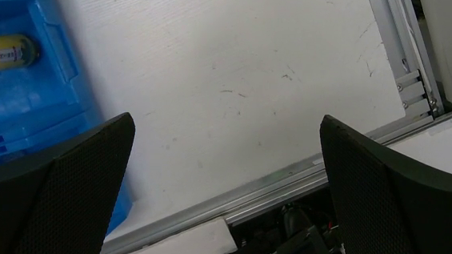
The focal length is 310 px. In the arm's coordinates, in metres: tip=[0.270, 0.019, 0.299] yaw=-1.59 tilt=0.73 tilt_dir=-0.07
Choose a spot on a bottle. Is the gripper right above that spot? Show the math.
Bottle: pixel (5, 52)
Spot straight below the gripper: (225, 65)
Offset right in the picture ≈ -0.244 m
Offset up in the picture ≈ 0.021 m
Picture right, in the arm's axes = (cos(yaw), sin(yaw)) = (cos(-1.59), sin(-1.59)) = (-0.019, -1.000)
Picture up, in the arm's axes = (-sin(yaw), cos(yaw)) = (1.000, -0.019)
Move = offset right · picture right + offset up · picture up = -0.244 · (-0.019, -1.000) + 0.021 · (1.000, -0.019) = (0.026, 0.244) m
New position = tip + move = (0.270, 0.019) + (0.026, 0.244) = (0.296, 0.263) m
Length of the move = √(0.026² + 0.244²) = 0.245 m
Lined up (within 0.02 m)? 0.245 ≥ 0.02, so no
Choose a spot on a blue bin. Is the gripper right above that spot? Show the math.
Blue bin: pixel (39, 106)
Spot straight below the gripper: (225, 65)
Offset right in the picture ≈ -0.255 m
Offset up in the picture ≈ -0.055 m
Picture right, in the arm's axes = (cos(yaw), sin(yaw)) = (cos(-1.59), sin(-1.59)) = (-0.019, -1.000)
Picture up, in the arm's axes = (-sin(yaw), cos(yaw)) = (1.000, -0.019)
Move = offset right · picture right + offset up · picture up = -0.255 · (-0.019, -1.000) + (-0.055) · (1.000, -0.019) = (-0.050, 0.256) m
New position = tip + move = (0.270, 0.019) + (-0.050, 0.256) = (0.220, 0.275) m
Length of the move = √((-0.050)² + 0.256²) = 0.261 m
Lined up (within 0.02 m)? 0.261 ≥ 0.02, so no
